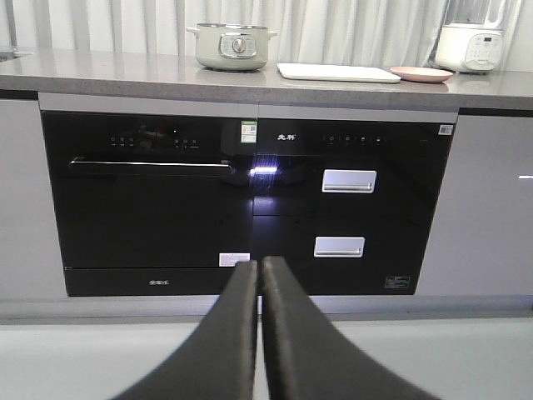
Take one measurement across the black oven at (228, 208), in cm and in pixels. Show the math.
True size ≈ 117.4 cm
Edge pixels: (54, 203), (432, 214)
Apparent size = √((432 − 54)² + (214 − 203)²) = 378 px
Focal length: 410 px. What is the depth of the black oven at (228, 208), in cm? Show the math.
Depth = focal length × true size / apparent size = 410 × 117.4 / 378 = 127.3 cm
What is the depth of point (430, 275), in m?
1.443
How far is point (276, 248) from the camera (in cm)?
135.2
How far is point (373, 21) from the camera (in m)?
1.701
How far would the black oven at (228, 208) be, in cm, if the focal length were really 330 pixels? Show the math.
Depth = focal length × true size / apparent size = 330 × 117.4 / 378 = 102.5 cm
